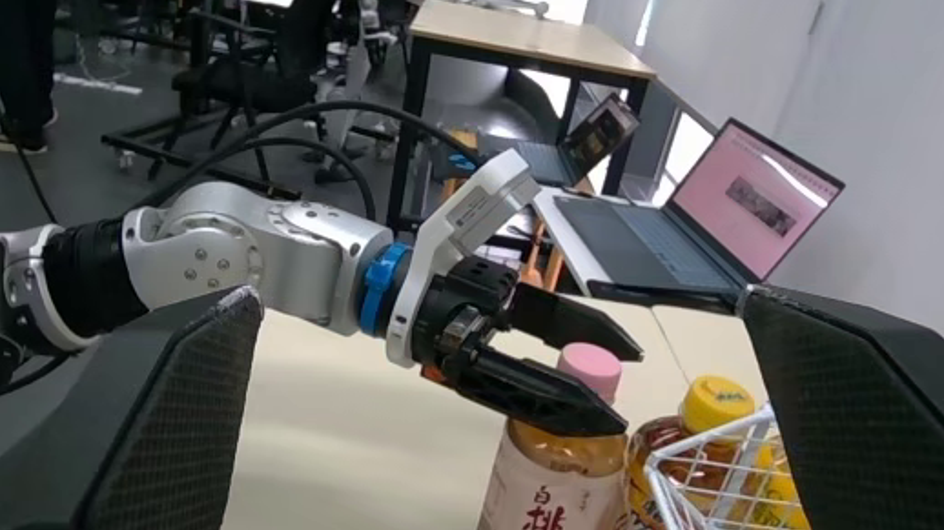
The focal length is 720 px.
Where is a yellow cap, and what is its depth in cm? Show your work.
Location: (717, 401)
Opposite edges: (680, 412), (743, 389)
Size in the image = sqrt((743 - 680)**2 + (412 - 389)**2) = 67 px
True size ~ 3.2 cm
Depth = focal length * true size / size in the image = 720 * 3.2 / 67 = 34.4 cm
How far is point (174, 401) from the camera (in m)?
0.07
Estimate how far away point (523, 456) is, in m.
0.34
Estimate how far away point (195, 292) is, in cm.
34.7
